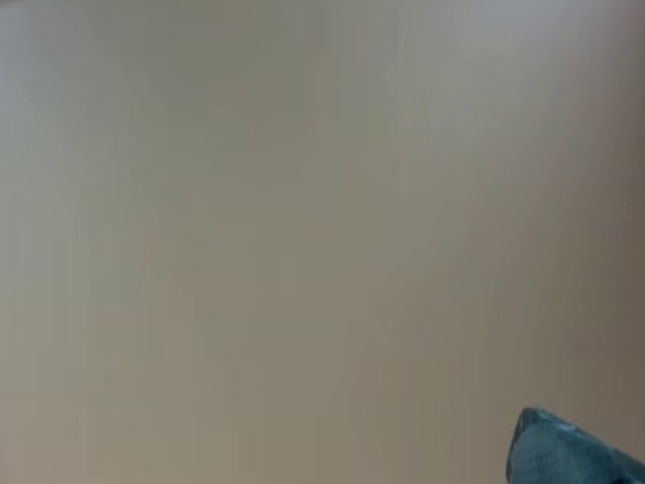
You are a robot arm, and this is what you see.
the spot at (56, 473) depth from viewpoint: 73 centimetres
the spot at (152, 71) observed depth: 66 centimetres
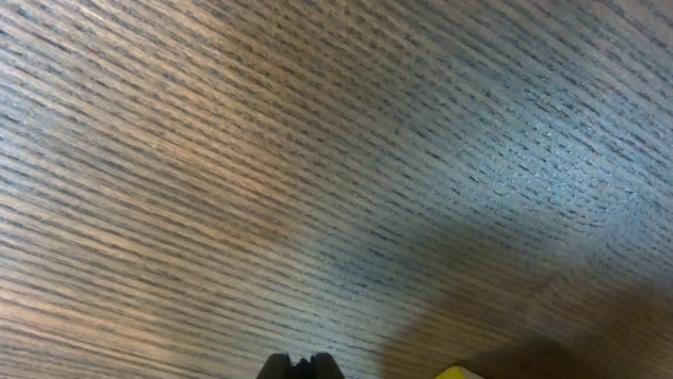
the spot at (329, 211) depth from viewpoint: 10 centimetres
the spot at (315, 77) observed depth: 9 centimetres
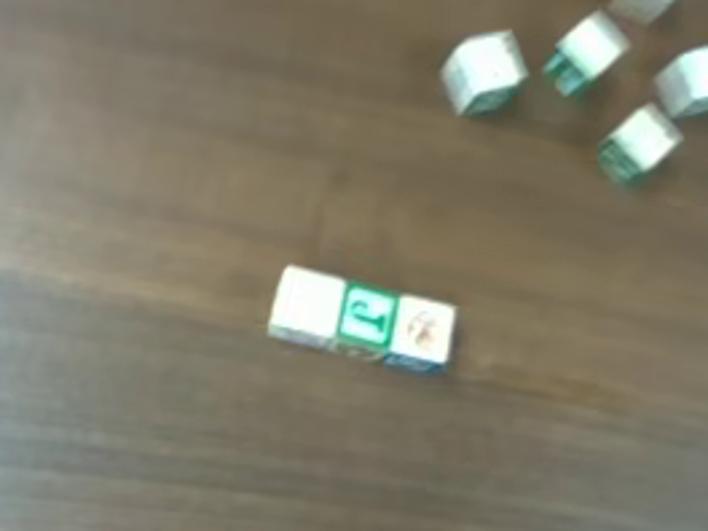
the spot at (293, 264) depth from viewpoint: 47 centimetres
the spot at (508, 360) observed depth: 48 centimetres
